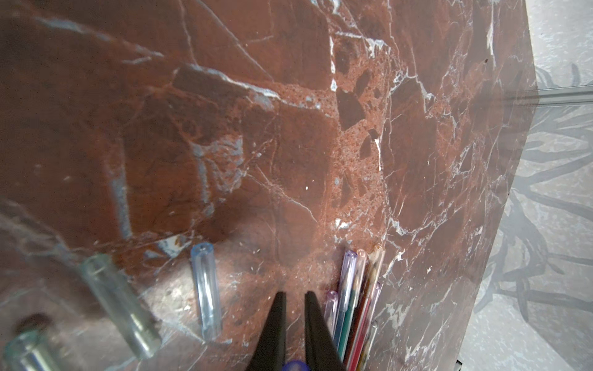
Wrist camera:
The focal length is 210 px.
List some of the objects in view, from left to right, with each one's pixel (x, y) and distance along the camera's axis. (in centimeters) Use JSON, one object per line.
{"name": "colored gel pen", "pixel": [202, 257], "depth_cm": 10.2}
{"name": "colored gel pen", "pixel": [349, 265], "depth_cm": 16.4}
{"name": "colored gel pen", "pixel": [358, 335], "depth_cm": 19.7}
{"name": "colored gel pen", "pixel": [358, 346], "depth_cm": 20.0}
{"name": "colored gel pen", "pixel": [361, 261], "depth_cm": 17.1}
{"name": "colored gel pen", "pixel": [364, 356], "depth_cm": 21.2}

